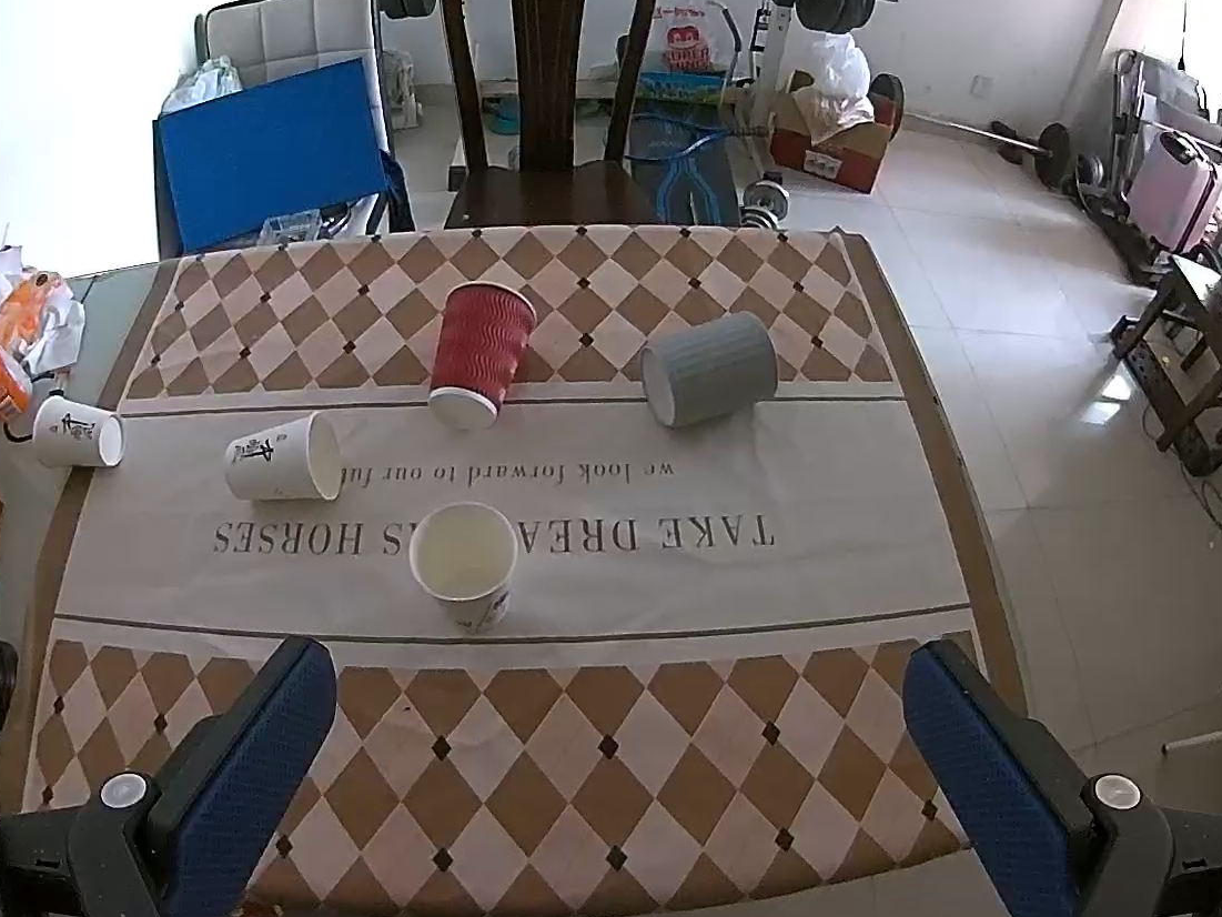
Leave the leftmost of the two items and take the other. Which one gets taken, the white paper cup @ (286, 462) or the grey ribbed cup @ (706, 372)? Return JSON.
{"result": "the grey ribbed cup"}

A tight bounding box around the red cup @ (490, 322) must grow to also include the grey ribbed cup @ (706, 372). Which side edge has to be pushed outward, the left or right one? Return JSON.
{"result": "right"}

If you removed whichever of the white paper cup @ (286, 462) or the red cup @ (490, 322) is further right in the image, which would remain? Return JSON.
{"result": "the white paper cup"}

